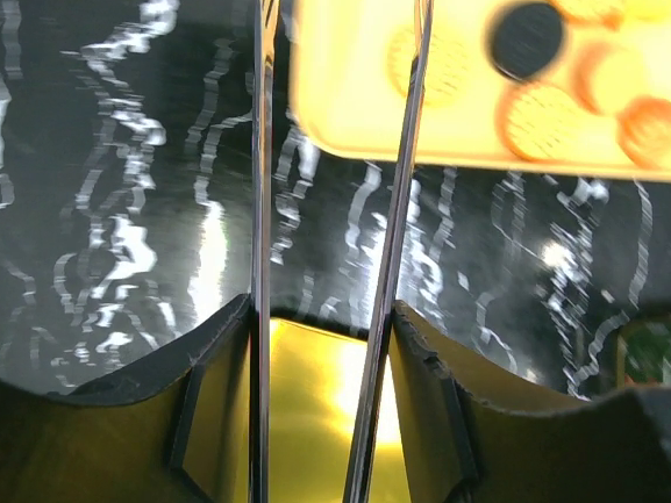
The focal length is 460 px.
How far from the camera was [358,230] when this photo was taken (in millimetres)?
299

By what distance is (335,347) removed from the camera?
0.308 m

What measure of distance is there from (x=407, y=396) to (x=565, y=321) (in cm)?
24.5

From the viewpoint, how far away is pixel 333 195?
0.970 feet

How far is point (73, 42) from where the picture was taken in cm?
27.5

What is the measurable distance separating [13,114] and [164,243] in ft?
0.402

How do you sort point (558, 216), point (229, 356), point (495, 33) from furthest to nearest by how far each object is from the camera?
point (558, 216) > point (495, 33) > point (229, 356)

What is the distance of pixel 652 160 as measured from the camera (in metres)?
0.291

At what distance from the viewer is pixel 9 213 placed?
0.287 m

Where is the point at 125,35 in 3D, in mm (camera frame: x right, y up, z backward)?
(-130, 134, -276)

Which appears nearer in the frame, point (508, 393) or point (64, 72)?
point (508, 393)

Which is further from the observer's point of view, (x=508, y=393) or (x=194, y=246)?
(x=194, y=246)

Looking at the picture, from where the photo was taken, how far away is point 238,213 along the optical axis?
294 millimetres

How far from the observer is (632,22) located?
28.6 cm

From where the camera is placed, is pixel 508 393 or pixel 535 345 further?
pixel 535 345

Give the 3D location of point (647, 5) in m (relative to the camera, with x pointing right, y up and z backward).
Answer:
(0.188, 0.149, -0.274)

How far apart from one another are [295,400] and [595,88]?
0.279 meters

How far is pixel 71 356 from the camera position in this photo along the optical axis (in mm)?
301

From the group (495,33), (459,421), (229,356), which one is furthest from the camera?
(495,33)

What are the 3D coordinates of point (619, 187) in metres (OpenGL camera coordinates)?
(0.190, 0.043, -0.304)

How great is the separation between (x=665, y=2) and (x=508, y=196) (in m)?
0.144

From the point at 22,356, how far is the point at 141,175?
148 mm

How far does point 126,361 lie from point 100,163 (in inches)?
5.23
